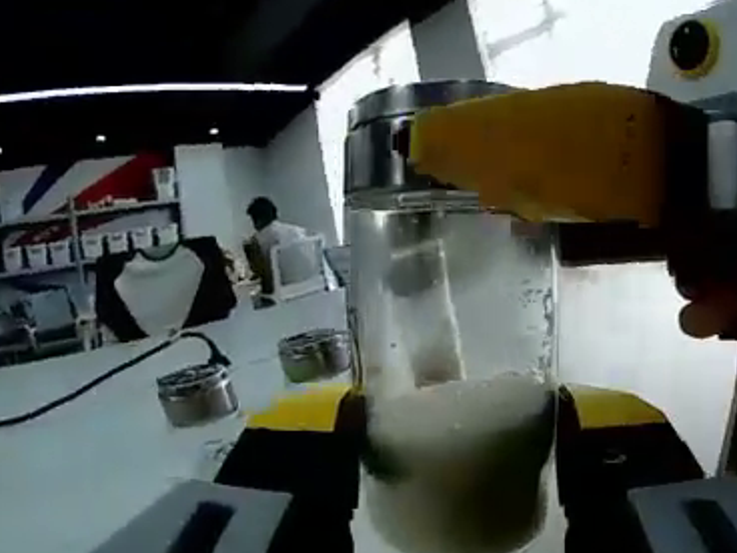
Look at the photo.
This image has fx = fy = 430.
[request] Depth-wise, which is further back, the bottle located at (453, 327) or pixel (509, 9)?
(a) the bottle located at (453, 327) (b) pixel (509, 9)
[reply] b
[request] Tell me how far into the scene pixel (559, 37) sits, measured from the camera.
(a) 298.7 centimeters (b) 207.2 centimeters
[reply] b
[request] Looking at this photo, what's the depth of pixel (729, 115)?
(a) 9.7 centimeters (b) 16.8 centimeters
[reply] a
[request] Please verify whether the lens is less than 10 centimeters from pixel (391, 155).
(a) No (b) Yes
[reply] b
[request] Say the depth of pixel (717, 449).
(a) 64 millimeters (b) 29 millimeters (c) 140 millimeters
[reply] c
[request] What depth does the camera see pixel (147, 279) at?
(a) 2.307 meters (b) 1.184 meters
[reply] b
